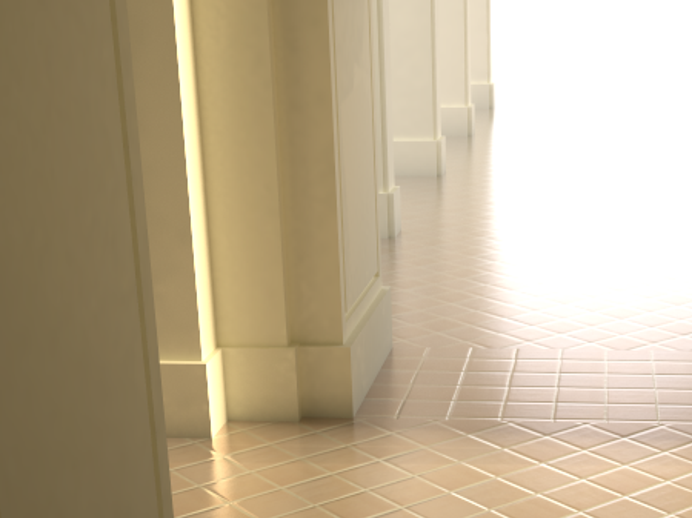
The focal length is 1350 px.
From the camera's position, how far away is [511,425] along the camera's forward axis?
24.5ft

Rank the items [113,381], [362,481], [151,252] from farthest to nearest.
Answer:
[151,252] > [362,481] > [113,381]

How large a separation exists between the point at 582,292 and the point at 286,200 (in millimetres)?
3667

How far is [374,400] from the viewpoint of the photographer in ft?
26.3

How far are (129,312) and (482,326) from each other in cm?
557

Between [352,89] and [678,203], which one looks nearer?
[352,89]

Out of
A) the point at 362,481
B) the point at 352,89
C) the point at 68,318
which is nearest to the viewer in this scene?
the point at 68,318

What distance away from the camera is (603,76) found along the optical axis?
29.9 meters

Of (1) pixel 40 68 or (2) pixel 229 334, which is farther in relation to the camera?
(2) pixel 229 334

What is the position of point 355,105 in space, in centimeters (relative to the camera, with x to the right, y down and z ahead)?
(7, -89, 809)

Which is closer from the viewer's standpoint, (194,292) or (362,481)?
(362,481)

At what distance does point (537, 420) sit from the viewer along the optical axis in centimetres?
753

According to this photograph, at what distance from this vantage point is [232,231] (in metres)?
7.55

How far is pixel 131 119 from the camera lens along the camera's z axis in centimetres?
432

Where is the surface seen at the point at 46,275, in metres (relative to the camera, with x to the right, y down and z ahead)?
(-0.78, 0.05, 3.65)

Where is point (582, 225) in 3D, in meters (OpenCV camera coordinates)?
(2.31, -0.33, 13.18)

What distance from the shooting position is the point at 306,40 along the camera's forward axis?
24.1 feet

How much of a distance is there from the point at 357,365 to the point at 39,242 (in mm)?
4365

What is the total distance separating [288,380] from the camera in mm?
7642

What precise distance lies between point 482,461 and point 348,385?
107 centimetres

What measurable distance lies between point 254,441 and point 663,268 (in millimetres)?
5056

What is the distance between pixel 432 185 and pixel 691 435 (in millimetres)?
8901

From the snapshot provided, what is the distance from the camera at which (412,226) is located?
13.4 meters
